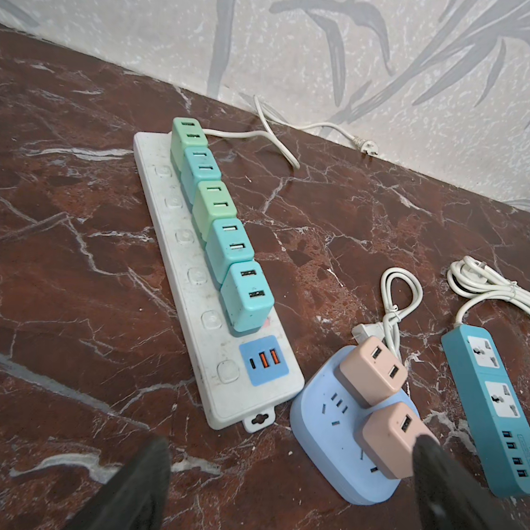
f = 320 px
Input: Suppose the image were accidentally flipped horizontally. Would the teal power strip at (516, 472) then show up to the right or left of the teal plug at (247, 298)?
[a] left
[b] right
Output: [a] left
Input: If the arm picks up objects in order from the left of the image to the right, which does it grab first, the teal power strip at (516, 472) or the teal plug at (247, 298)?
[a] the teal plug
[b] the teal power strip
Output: [a] the teal plug
